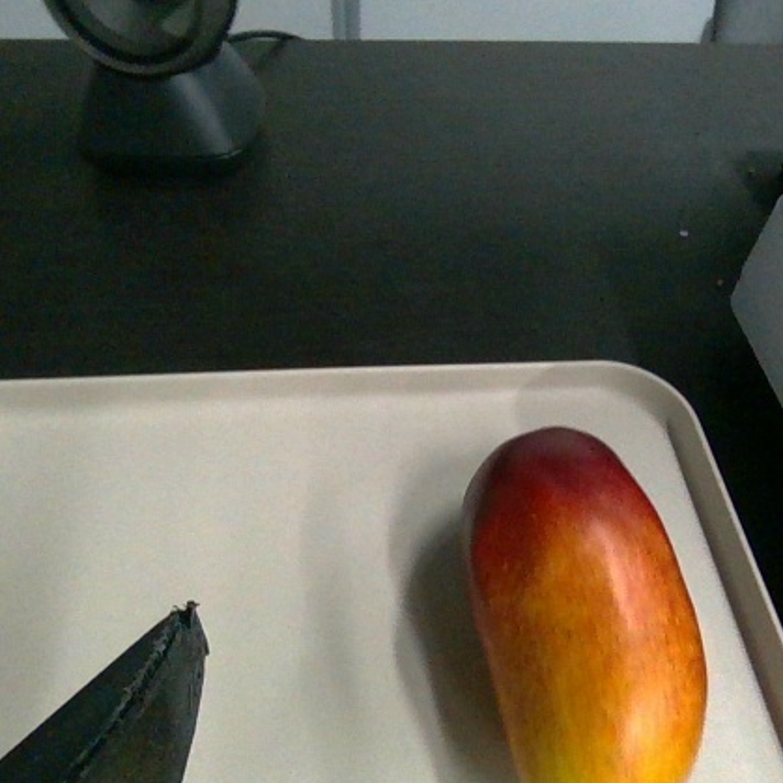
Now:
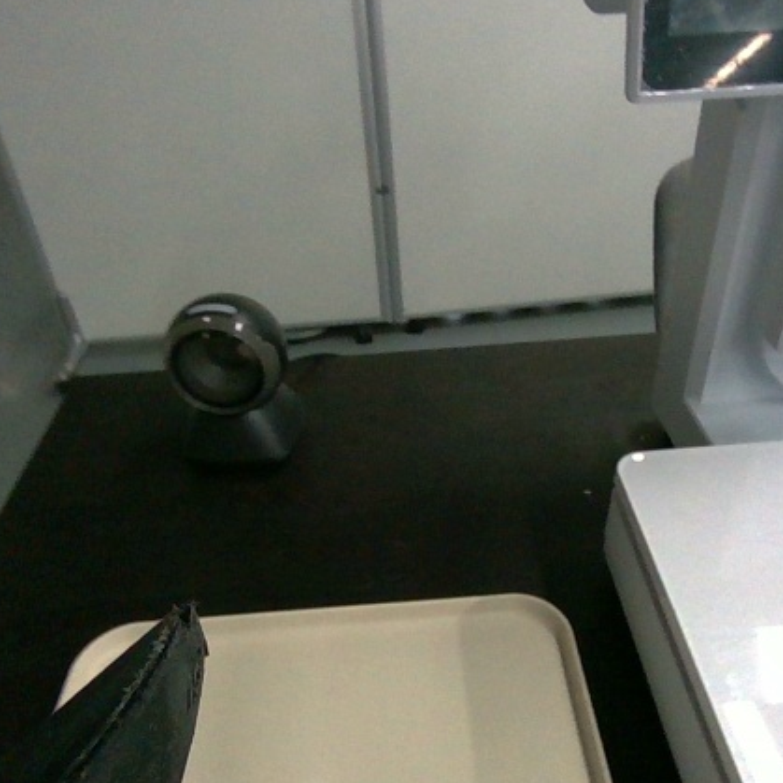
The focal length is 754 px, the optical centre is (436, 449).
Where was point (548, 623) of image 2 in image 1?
[652, 405]
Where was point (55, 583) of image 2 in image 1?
out of view
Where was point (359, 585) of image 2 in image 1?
[357, 343]
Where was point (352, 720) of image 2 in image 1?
[357, 540]
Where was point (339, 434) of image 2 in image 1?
[314, 138]
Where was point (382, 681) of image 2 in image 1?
[402, 482]
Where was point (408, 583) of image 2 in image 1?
[431, 343]
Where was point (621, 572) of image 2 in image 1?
[782, 330]
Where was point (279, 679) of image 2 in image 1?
[236, 474]
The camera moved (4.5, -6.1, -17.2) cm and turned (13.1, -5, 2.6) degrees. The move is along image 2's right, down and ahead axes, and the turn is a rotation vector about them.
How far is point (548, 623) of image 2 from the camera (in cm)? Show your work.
Same point in image 1: (652, 405)
Lens distortion: small
With the camera's turn undone = (652, 405) rotated by (-13.1, 5, -2.6) degrees = (730, 568)
Shift in x = 730 − 548 = 182 px
Pixels from centre = 730 − 436 = 294 px
Depth = (focal length × move right − pixels from centre × move ahead) / shift = (754 × 4.5 − 294 × (-17.2)) / 182 = (3393 − (-5056.8)) / 182 = 8449.8 / 182 = 46.4 cm
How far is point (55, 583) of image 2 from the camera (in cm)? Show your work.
Same point in image 1: out of view, so can't triangulate
Estimated depth ≈ 51.9 cm
